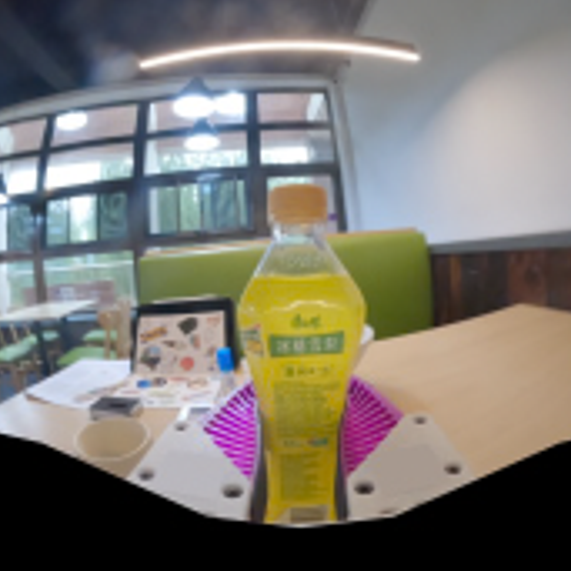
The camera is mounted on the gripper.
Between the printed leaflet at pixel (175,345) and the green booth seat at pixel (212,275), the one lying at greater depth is the green booth seat.
